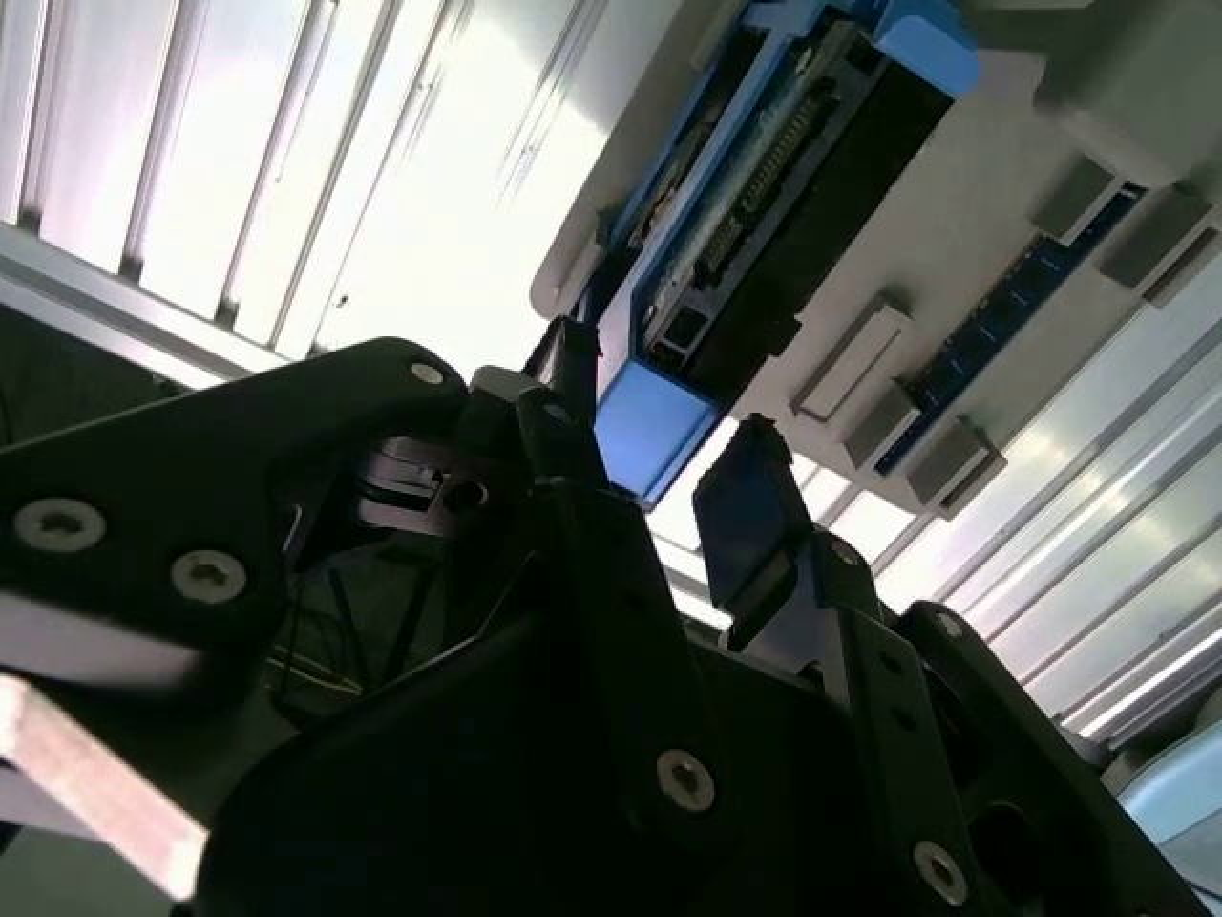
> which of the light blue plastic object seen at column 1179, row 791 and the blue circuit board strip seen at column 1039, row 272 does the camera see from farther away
The light blue plastic object
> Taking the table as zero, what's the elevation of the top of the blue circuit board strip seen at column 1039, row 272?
3.1 centimeters
